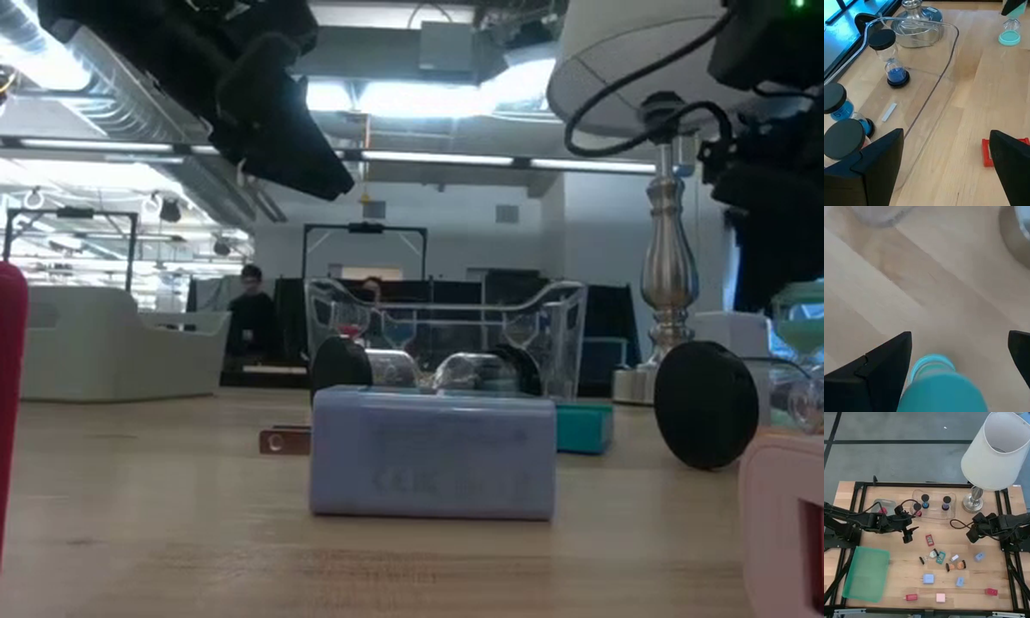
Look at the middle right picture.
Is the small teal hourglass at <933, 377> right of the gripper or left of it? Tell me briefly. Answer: Relative to my fingers, the small teal hourglass at <933, 377> is on my left.
